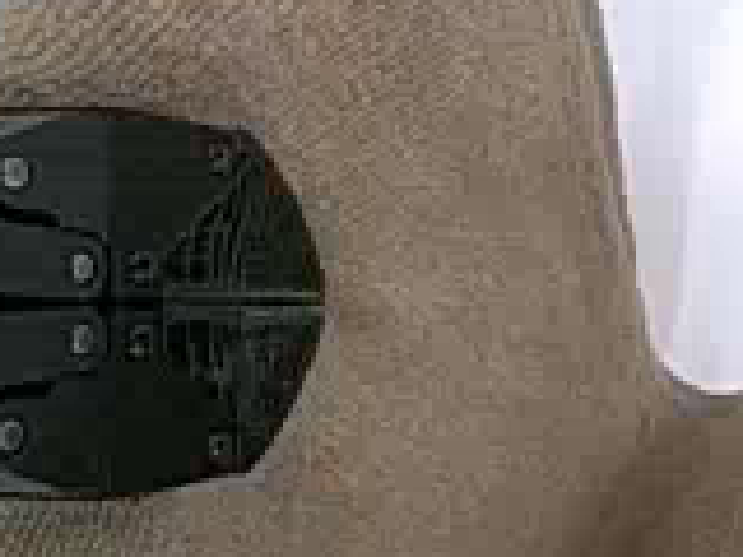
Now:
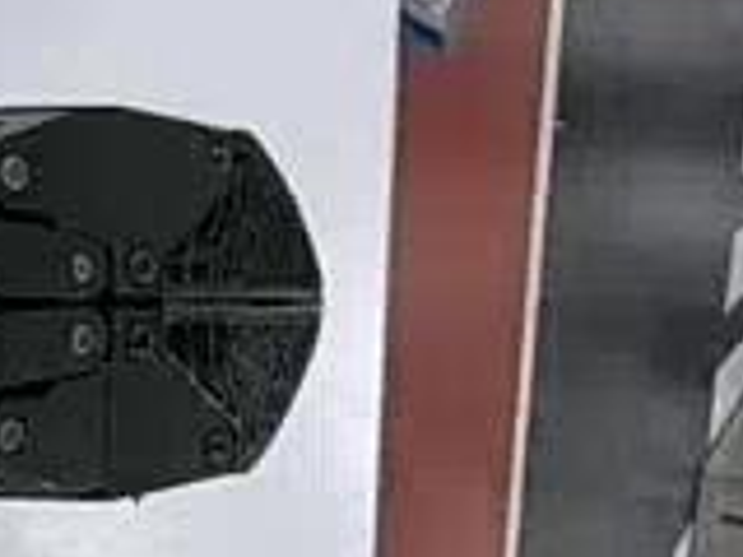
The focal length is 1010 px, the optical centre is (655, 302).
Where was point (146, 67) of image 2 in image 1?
out of view
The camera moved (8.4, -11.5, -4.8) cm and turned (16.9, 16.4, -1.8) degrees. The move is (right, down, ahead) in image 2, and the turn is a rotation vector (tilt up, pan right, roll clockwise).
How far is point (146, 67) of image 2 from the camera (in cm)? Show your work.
Match in image 1: out of view, so can't triangulate
Depth ≈ 30.7 cm
